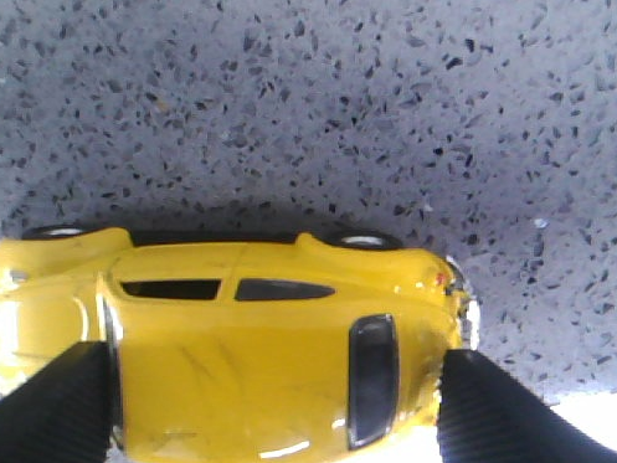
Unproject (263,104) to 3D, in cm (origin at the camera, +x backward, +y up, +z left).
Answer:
(-14.0, 2.9, 1.0)

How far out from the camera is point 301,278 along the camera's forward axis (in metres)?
0.115

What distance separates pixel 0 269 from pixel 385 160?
0.283 feet

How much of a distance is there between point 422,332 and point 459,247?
0.034 metres

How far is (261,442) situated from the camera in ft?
0.356

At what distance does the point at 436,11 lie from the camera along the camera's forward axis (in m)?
0.135

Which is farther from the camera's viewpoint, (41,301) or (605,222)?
(605,222)

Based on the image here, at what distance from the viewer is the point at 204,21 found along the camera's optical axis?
13.8 centimetres

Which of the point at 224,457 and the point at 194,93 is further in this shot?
the point at 194,93

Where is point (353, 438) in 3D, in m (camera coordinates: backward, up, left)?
(-0.111, -0.038, -0.008)

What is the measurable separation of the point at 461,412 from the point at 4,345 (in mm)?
88

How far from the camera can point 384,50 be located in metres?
0.137

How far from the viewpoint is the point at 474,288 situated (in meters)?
0.145

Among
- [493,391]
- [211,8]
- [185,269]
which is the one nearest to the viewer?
[493,391]

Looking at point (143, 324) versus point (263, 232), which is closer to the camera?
point (143, 324)

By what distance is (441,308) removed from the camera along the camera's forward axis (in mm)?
120

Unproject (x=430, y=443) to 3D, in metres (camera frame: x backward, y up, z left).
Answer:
(-0.152, -0.052, -0.030)

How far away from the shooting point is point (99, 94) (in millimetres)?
142

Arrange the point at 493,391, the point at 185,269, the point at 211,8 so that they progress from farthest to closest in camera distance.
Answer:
the point at 211,8
the point at 185,269
the point at 493,391

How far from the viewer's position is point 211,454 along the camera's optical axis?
108 mm

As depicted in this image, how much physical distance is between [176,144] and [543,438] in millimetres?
99

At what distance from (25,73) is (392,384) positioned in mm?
108
